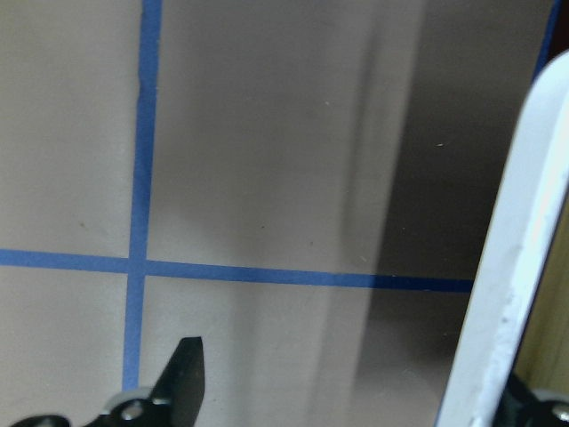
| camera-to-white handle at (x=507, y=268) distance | 5 inches |
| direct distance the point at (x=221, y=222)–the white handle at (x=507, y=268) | 7 inches |
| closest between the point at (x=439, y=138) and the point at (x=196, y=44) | the point at (x=196, y=44) |
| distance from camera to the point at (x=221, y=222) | 10 inches |
